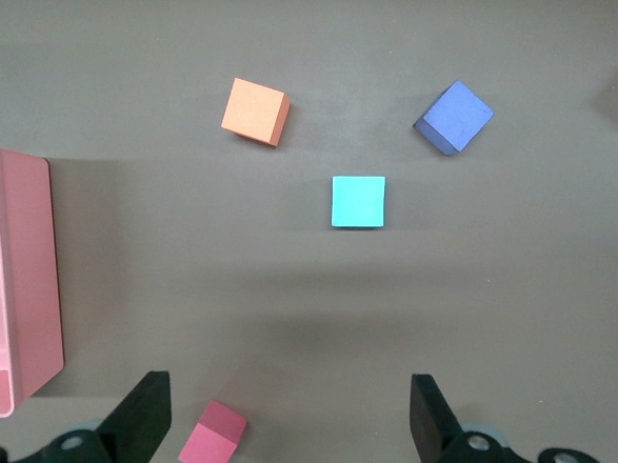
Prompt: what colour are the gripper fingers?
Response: The gripper fingers are black.

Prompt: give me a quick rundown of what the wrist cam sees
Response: Four coloured cubes are spread over a plain grey surface: orange, blue, turquoise and dark pink. A light pink bin or box is cut off at the left edge. Two black gripper fingers show at the bottom, with the dark pink cube between them and nearer the left one.

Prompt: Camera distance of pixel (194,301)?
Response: 562mm

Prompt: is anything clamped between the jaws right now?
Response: No, the jaws are open.

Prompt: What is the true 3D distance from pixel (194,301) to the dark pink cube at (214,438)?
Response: 176mm

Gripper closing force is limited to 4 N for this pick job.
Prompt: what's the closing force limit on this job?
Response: The closing force limit is 4 N.

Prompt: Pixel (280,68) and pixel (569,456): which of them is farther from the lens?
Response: Pixel (280,68)

